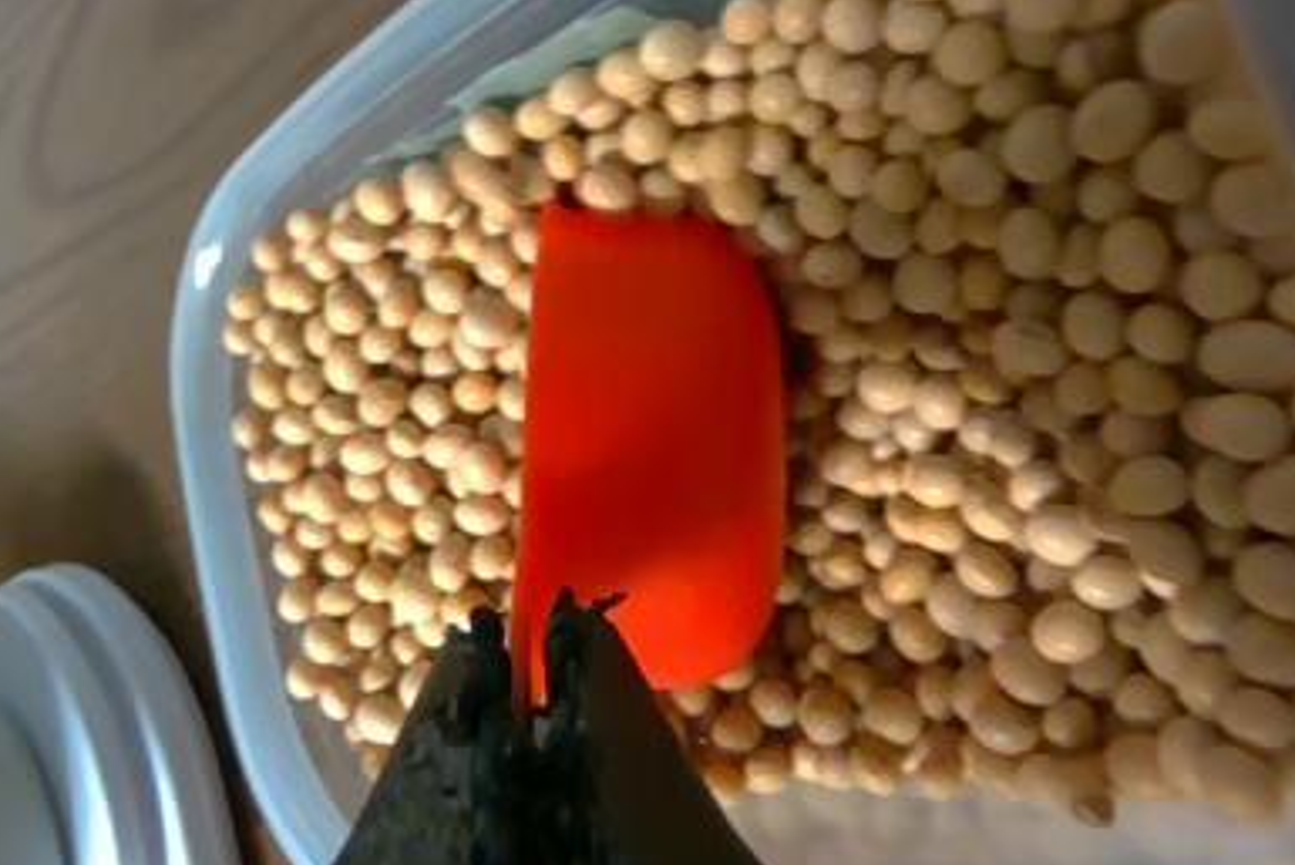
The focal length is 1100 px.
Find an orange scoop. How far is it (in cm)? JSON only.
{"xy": [657, 385], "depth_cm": 12.1}
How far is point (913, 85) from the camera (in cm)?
11.5
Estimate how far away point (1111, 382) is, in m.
0.104
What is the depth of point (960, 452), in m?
0.120
